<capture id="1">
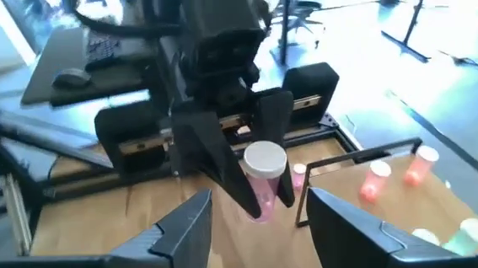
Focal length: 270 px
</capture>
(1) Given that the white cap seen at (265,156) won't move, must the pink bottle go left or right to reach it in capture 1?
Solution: left
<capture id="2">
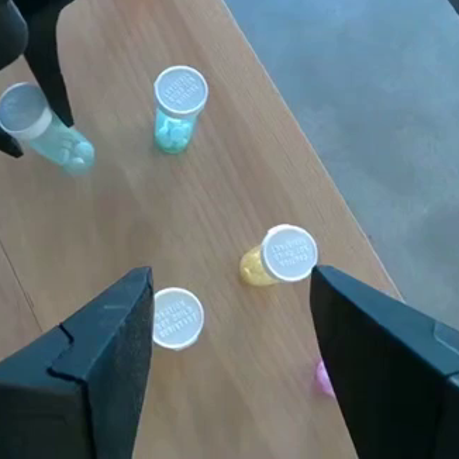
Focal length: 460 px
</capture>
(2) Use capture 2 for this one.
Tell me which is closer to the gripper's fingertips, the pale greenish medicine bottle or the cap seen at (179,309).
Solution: cap
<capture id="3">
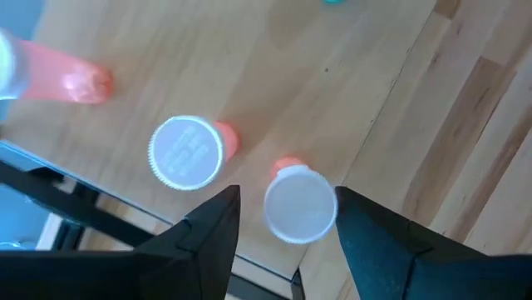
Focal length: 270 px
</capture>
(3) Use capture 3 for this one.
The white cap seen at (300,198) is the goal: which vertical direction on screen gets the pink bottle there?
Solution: down
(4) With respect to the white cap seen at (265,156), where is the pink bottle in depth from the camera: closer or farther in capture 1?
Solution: farther
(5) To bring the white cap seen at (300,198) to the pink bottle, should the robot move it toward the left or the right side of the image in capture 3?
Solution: left
